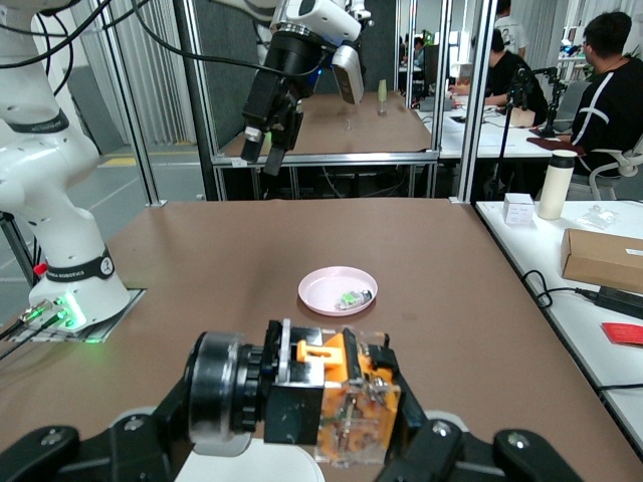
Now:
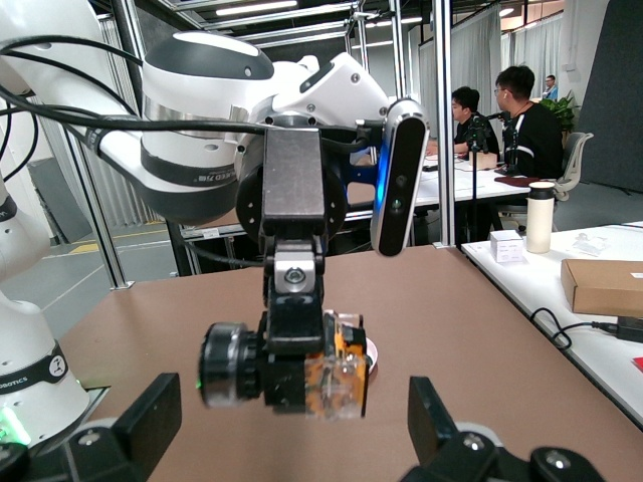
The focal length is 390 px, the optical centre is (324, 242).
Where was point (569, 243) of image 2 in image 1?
[580, 213]
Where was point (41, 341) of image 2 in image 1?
[95, 244]
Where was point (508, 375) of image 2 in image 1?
[488, 322]
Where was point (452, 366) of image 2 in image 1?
[441, 309]
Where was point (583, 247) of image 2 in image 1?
[592, 219]
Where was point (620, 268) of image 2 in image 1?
[616, 243]
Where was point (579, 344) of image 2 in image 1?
[558, 306]
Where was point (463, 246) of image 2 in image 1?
[477, 204]
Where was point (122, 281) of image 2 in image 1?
[155, 199]
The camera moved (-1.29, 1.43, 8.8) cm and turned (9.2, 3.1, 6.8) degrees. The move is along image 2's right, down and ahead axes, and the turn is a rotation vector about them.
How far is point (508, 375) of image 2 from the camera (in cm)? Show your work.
In image 1: (488, 322)
Lens distortion: small
With the camera's turn undone = (488, 322) rotated by (-9.2, -3.1, -6.8) degrees = (482, 368)
Parallax in x = 482 - 508 = -26 px
Pixels from centre = 482 - 324 = 158 px
Depth = (focal length · move right - pixels from centre · move ahead) / parallax = (390 · (-1.29) - 158 · 8.8) / (-26) = (-503.1 - 1390.4) / (-26) = -1893.5 / (-26) = 72.8 cm
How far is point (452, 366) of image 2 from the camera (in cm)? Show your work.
In image 1: (441, 309)
Lens distortion: small
With the camera's turn undone = (441, 309) rotated by (-9.2, -3.1, -6.8) degrees = (433, 360)
Parallax in x = 433 - 452 = -19 px
Pixels from centre = 433 - 324 = 109 px
Depth = (focal length · move right - pixels from centre · move ahead) / parallax = (390 · (-1.29) - 109 · 8.8) / (-19) = (-503.1 - 959.2) / (-19) = -1462.3 / (-19) = 77.0 cm
